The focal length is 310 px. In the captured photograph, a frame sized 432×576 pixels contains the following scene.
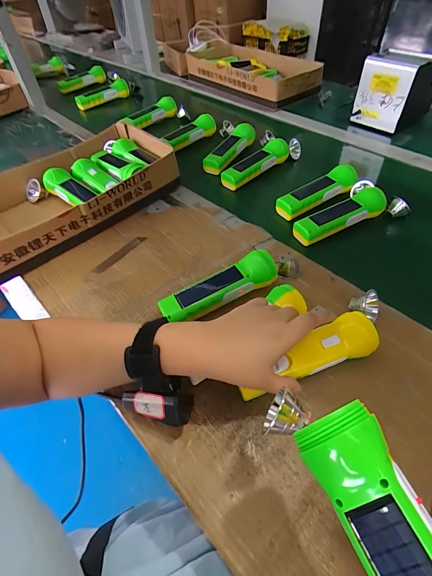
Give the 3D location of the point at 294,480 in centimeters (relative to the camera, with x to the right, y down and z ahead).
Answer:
(7.5, 18.2, 30.4)

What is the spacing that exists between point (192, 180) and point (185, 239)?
0.648 feet

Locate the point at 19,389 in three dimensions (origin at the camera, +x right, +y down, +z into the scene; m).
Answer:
(-0.188, 0.097, 0.310)

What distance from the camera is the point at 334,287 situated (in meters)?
0.443

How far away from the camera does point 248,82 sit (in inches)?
34.43

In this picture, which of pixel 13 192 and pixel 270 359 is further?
pixel 13 192

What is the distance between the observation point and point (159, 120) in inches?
34.32

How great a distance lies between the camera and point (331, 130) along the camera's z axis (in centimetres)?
79.0

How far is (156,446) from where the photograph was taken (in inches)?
13.07

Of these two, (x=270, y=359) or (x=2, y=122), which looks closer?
(x=270, y=359)

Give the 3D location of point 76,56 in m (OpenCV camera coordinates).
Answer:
(-0.666, -1.108, 1.481)

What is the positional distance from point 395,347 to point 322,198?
11.77 inches

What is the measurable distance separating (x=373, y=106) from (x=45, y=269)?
81.5 centimetres

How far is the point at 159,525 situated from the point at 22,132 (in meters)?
0.965

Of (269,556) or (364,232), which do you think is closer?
(269,556)

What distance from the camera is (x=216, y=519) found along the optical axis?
28.7cm

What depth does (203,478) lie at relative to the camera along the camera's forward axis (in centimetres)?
30.8

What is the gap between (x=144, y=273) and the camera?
484mm

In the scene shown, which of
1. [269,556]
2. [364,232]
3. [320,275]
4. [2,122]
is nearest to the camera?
[269,556]

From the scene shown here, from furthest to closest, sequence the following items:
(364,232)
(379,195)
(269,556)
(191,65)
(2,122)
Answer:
(191,65) > (2,122) > (364,232) > (379,195) > (269,556)

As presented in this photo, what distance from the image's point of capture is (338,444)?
18.2 cm

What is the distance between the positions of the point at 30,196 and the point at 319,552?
0.696 meters

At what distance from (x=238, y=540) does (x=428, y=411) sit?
23.0 cm
